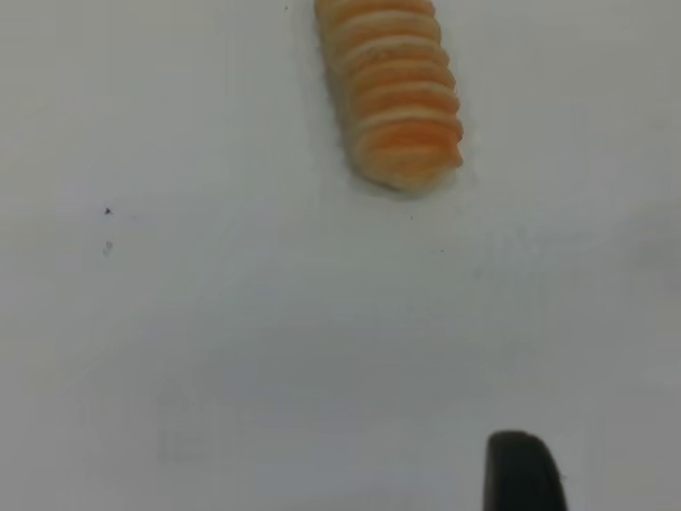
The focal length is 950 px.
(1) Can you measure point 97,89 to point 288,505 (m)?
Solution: 0.256 m
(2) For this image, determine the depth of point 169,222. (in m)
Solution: 0.494 m
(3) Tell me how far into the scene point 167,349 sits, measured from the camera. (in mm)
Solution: 461 mm
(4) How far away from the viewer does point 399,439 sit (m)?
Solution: 0.437 m
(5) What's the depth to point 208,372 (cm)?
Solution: 45.5 cm
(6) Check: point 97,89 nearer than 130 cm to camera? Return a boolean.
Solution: true
